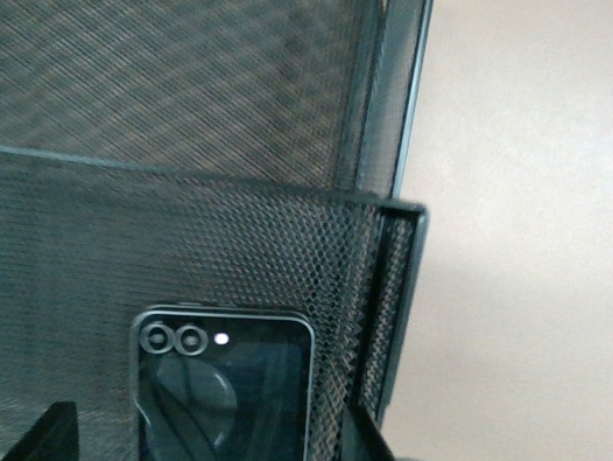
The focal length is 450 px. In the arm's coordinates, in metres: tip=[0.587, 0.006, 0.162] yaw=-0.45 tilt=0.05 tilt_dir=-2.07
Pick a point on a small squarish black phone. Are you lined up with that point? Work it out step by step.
Small squarish black phone: pixel (224, 404)
Going straight down, the gripper lands at: (217, 386)
Gap right in the picture ≈ 0.003 m
Gap up in the picture ≈ -0.008 m
Picture right, in the arm's axes = (cos(yaw), sin(yaw)) = (cos(-0.45), sin(-0.45)) = (0.900, -0.435)
Picture up, in the arm's axes = (-sin(yaw), cos(yaw)) = (0.435, 0.900)
Move = gap right * picture right + gap up * picture up = 0.003 * (0.900, -0.435) + (-0.008) * (0.435, 0.900) = (-0.001, -0.009) m
New position = tip + move = (0.587, 0.006) + (-0.001, -0.009) = (0.586, -0.003) m
Length of the move = sqrt((-0.001)^2 + (-0.009)^2) = 0.009 m
Lined up (within 0.02 m)? 0.009 < 0.02, so yes
